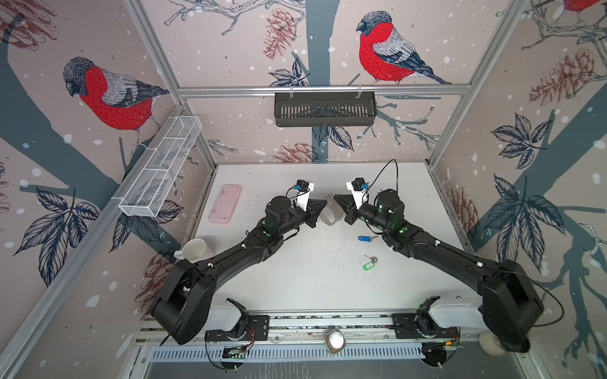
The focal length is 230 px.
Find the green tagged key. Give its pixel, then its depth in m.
(369, 265), 0.883 m
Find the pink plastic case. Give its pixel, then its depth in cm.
(222, 211), 103.0 cm
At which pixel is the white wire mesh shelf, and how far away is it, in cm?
(171, 148), 87.9 cm
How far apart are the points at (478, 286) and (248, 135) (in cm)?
106.3
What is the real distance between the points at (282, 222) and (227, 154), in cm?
76.5
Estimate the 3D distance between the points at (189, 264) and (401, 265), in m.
0.743
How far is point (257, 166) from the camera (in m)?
1.258
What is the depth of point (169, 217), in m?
0.938
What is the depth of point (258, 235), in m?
0.628
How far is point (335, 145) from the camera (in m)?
1.226
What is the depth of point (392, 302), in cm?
79.6
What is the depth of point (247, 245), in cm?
57.0
